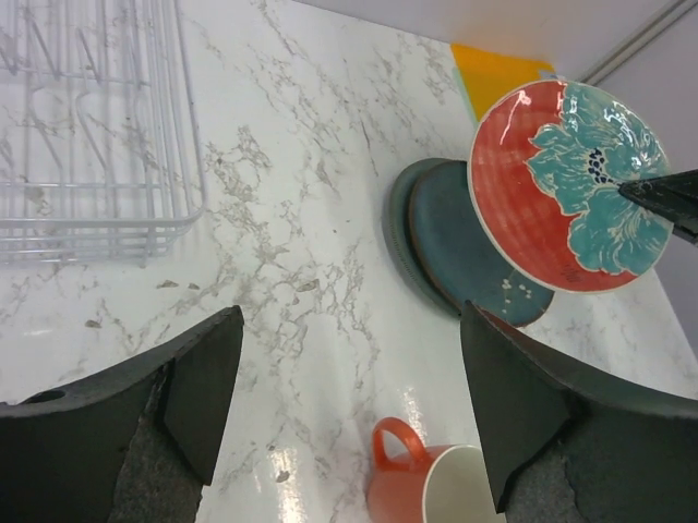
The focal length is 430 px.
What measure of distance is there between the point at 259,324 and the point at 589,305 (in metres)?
0.471

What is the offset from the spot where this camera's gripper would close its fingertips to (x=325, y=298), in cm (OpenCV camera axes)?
(-2.8, 1.6, 27.0)

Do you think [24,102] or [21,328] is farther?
[24,102]

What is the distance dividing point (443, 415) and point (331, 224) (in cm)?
22.6

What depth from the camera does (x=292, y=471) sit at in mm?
345

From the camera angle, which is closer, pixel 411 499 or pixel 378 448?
pixel 411 499

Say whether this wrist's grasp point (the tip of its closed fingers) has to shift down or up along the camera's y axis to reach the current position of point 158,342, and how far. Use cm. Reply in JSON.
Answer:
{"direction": "down", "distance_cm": 4.5}

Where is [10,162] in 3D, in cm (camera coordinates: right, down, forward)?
(-27.7, -8.0, 33.9)

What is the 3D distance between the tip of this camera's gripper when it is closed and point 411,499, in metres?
0.205

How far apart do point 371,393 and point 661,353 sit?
501 mm

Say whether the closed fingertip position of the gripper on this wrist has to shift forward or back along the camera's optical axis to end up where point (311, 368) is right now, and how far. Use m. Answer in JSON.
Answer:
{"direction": "forward", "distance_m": 0.236}

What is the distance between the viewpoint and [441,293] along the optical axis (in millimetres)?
450

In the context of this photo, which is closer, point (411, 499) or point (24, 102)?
point (411, 499)

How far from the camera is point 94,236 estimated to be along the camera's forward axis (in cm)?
29.3

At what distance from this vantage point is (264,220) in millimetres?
422

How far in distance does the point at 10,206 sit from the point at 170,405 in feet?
1.103

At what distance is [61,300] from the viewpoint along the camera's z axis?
319mm

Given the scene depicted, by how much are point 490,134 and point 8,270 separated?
1.365 ft

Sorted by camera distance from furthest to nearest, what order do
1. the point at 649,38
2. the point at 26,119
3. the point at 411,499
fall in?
1. the point at 649,38
2. the point at 26,119
3. the point at 411,499

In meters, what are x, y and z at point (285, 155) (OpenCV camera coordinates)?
(-0.076, -0.117, 0.464)

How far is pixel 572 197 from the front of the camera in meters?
0.423

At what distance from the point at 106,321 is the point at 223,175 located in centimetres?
17.3

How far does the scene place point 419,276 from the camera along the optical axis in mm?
451

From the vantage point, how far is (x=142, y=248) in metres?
0.359

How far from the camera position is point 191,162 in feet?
1.350

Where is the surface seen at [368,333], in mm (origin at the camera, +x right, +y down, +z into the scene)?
(13, 71, 424)

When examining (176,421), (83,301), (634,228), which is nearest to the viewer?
(176,421)
